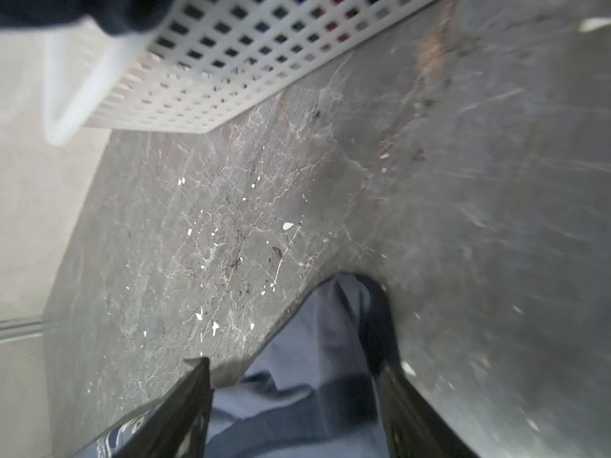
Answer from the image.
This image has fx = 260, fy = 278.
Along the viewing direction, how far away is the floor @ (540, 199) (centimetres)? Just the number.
10.6
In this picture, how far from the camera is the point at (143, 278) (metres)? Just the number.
0.298
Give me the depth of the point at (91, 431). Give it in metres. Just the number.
0.372
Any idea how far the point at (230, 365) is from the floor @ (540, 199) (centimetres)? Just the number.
21.7
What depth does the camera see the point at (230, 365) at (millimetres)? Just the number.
205
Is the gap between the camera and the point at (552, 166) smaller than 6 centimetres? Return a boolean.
False
